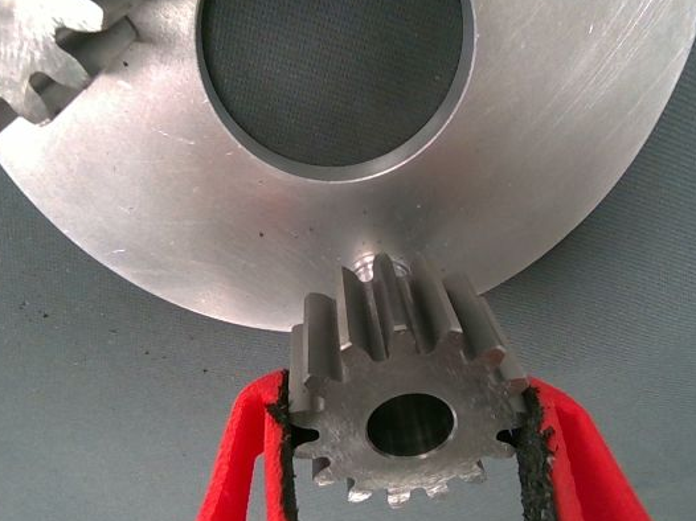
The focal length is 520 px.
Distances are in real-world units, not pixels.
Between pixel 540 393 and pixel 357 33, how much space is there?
2.85 inches

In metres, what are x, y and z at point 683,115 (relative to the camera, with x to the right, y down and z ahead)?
(0.074, -0.032, 0.112)

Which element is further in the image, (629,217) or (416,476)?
(629,217)

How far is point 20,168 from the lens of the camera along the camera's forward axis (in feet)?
0.33

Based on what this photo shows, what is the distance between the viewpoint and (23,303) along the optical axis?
126mm

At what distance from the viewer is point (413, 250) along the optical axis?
0.12m

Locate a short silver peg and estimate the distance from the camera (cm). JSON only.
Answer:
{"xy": [377, 263], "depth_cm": 9.4}

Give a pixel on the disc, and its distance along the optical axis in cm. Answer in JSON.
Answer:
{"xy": [553, 143], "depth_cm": 10.6}

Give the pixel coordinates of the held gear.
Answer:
[410, 394]

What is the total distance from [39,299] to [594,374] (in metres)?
0.16

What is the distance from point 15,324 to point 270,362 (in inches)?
2.58

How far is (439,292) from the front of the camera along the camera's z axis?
0.275 ft

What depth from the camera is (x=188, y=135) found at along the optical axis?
0.323 feet

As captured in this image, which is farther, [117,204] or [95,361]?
[95,361]

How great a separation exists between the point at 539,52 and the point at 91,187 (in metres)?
0.09

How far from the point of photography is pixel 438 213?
4.47 inches

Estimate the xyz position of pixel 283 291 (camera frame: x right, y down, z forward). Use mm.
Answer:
(-15, 7, 122)

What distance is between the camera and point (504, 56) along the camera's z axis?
9.5cm

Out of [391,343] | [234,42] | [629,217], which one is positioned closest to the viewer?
[391,343]

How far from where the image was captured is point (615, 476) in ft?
0.23
